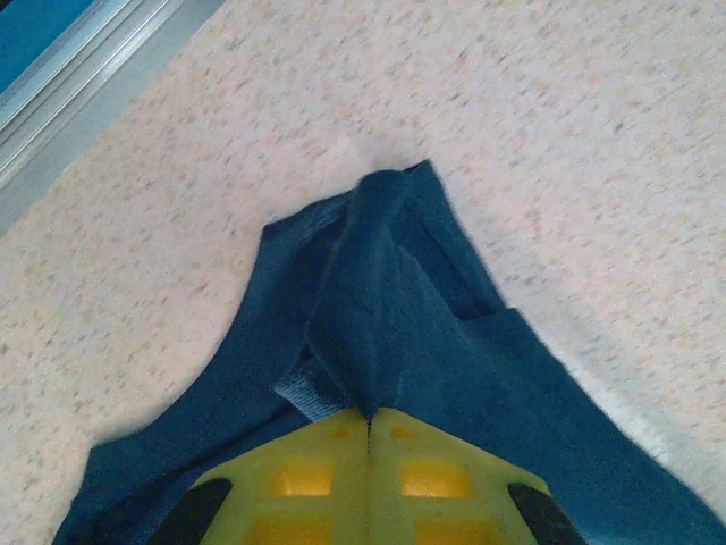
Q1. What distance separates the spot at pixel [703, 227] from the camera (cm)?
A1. ~26.5 cm

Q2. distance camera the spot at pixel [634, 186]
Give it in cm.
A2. ~26.3 cm

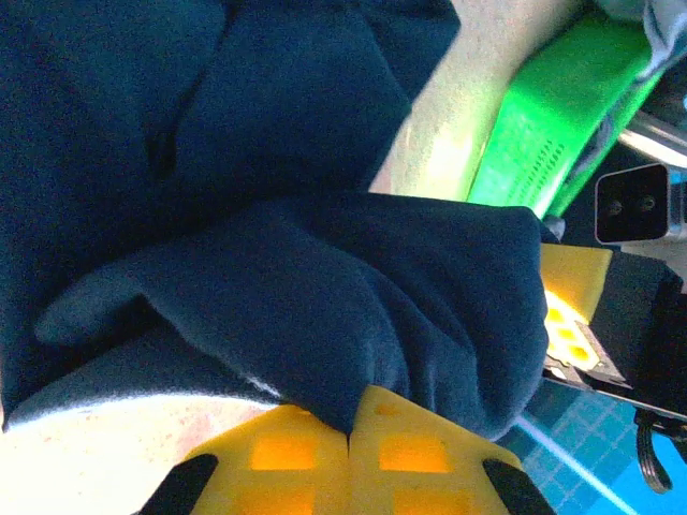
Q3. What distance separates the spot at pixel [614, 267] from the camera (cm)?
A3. ~17.8 cm

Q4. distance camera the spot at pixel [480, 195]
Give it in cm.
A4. ~52.8 cm

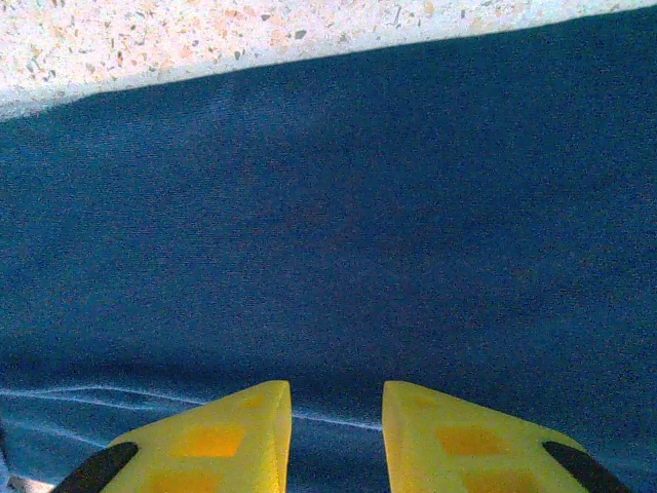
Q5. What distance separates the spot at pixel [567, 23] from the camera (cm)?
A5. ~9.6 cm

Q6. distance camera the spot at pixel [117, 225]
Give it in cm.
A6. ~15.2 cm

